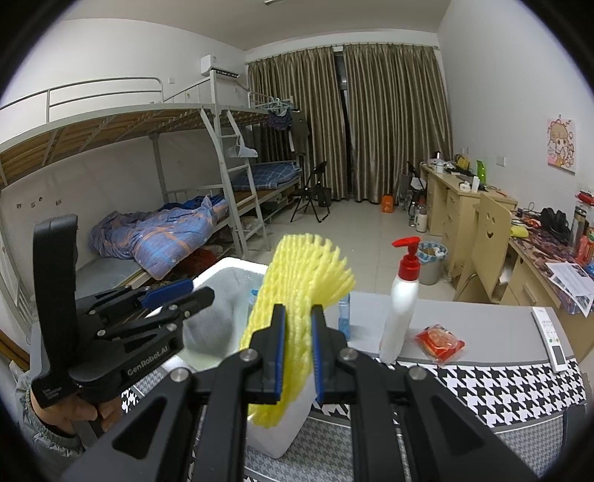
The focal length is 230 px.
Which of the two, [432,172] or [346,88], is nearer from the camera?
[432,172]

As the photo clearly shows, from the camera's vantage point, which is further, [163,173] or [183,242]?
[163,173]

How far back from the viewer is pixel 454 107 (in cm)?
214.3

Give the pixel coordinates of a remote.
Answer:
(550,337)

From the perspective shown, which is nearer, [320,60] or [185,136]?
[185,136]

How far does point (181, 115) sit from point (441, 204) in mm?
2684

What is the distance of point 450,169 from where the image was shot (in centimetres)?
203.9

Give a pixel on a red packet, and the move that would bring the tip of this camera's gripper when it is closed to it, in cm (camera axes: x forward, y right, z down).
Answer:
(440, 343), offset (15.8, 22.6, 10.7)

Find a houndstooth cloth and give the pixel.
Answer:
(483, 386)

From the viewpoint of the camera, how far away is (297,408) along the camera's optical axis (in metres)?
0.198

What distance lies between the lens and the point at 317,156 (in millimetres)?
3470

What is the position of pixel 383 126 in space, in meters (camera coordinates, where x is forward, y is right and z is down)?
(2.890, 1.310, -1.913)

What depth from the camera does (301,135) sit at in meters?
3.193

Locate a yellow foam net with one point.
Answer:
(308, 267)

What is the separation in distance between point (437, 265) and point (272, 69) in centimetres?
388.1

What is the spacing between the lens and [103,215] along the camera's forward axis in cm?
154.5

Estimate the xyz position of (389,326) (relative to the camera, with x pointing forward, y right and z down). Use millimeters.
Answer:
(273, 122, 98)

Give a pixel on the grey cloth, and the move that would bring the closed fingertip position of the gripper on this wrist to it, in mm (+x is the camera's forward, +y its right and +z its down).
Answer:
[208,330], offset (145, -119, 67)

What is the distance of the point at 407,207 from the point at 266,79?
3171 mm

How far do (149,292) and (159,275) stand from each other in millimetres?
1250

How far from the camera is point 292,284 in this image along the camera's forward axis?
0.416ft

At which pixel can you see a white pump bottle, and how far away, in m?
(403,315), 0.253 m

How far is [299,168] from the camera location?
345.5 centimetres
